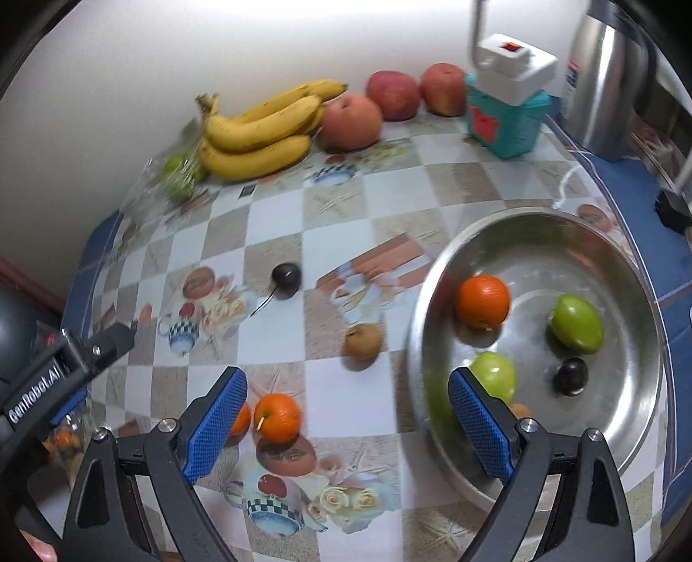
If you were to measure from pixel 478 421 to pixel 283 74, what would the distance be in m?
0.46

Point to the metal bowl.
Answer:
(612, 287)

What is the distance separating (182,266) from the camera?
29.0cm

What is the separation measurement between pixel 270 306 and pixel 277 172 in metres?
0.19

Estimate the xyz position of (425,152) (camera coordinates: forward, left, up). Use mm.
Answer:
(271, -90, 148)

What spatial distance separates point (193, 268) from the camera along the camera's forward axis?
28.2cm

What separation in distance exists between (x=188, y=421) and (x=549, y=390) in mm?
222

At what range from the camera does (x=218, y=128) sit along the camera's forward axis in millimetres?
284

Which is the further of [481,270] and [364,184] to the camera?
[364,184]

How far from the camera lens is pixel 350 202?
26.0cm

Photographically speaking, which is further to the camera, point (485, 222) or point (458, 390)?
point (485, 222)

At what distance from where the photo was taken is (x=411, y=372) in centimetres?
15.2

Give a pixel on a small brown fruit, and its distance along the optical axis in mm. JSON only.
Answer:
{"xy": [363, 342], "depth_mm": 178}

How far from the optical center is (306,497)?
15.3 cm

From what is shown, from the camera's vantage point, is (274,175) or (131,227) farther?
(131,227)

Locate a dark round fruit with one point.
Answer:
(572,375)

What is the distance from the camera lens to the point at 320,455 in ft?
0.55

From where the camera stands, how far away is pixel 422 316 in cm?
16.5

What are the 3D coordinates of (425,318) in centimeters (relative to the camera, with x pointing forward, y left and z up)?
(16.4, -5.1, -2.4)

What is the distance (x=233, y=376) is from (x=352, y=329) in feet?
0.34
